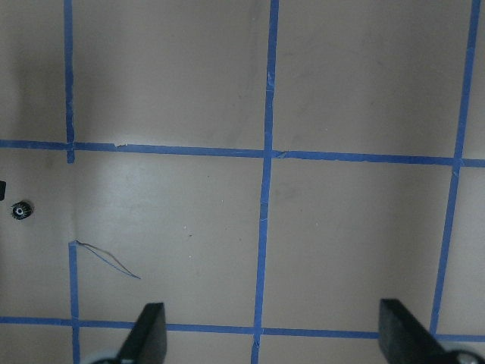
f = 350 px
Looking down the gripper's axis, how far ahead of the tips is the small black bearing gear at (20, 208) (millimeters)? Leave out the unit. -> 284
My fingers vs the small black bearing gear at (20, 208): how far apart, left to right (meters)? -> left by 0.295
